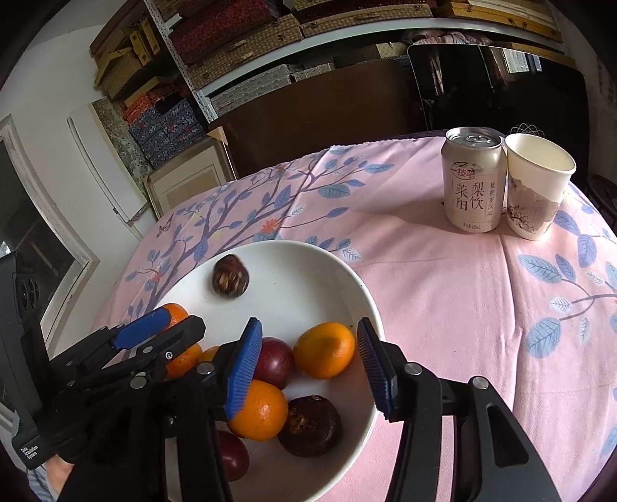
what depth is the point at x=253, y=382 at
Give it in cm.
11.6 cm

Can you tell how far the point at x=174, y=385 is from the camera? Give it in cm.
6.6 cm

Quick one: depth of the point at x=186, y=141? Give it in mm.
1078 mm

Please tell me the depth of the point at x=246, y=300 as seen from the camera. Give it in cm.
23.3 cm

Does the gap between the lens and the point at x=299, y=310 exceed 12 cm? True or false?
true

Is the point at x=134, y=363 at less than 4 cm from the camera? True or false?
false

